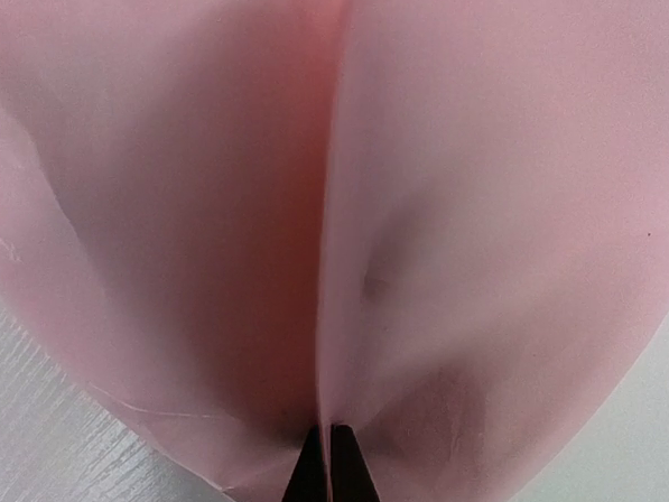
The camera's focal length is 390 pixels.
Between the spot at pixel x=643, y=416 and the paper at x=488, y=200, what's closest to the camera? the paper at x=488, y=200
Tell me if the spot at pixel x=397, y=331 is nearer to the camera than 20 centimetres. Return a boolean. true
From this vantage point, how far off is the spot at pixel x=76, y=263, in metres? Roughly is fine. 0.08 metres
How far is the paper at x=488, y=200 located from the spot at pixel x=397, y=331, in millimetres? 45 millimetres
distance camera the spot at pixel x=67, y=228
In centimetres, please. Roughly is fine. 8 centimetres
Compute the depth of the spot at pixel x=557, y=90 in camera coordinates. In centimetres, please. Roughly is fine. 11 centimetres
